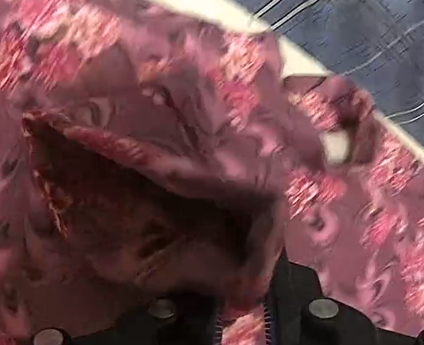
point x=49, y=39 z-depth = 148 mm.
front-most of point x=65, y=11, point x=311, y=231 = Point x=65, y=11.
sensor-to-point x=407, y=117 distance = 296 mm.
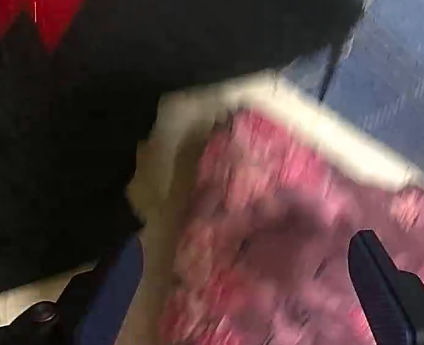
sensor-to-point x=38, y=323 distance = 74 mm.
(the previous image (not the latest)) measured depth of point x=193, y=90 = 177 mm.
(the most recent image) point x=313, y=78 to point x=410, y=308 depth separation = 152 mm.
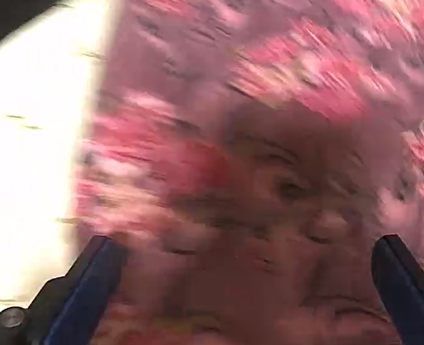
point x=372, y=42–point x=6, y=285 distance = 221 mm.
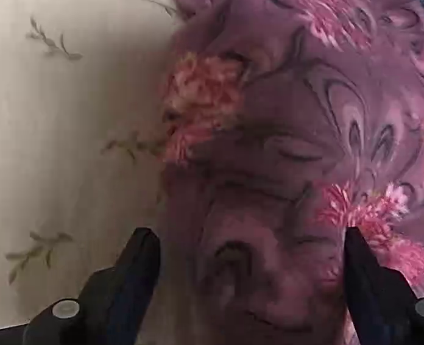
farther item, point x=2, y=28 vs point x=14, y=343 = Point x=2, y=28.
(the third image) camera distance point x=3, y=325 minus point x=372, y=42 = -118 mm.
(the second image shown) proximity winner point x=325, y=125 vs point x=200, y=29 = Point x=200, y=29.
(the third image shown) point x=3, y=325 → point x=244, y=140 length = 115 mm.
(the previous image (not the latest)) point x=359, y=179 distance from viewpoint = 156 mm.
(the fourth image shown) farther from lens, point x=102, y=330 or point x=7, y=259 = Point x=7, y=259.
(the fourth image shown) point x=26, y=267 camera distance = 133 mm.
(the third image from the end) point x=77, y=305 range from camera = 81 mm.
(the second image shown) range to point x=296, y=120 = 228 mm.
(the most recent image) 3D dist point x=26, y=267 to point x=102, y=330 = 73 mm.
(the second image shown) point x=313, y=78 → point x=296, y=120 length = 30 mm.
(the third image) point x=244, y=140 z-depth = 155 mm.
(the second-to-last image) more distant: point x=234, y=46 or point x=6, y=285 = Point x=234, y=46.
